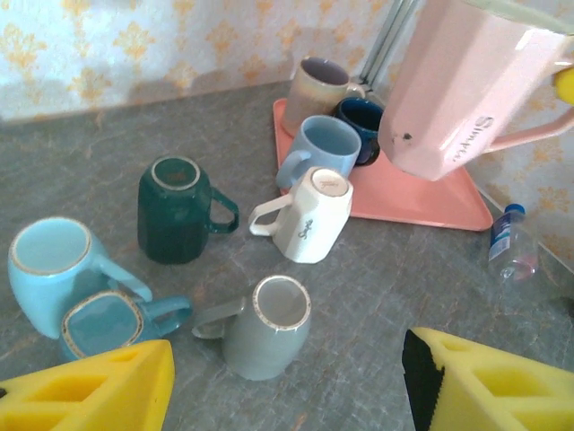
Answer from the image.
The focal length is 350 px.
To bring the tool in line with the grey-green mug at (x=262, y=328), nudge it left.
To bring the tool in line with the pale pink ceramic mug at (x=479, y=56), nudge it right.
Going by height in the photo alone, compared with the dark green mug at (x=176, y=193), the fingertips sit lower.
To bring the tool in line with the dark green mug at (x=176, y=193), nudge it left.
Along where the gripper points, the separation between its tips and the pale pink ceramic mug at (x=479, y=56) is 142mm.
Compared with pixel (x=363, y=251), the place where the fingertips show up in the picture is lower.
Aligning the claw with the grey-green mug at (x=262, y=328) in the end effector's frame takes 20mm left and 139mm down.
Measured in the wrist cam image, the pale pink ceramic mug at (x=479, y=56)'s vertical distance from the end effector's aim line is 68mm up.
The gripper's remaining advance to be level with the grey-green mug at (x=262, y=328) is 153mm.
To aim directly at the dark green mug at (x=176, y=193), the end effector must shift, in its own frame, down.
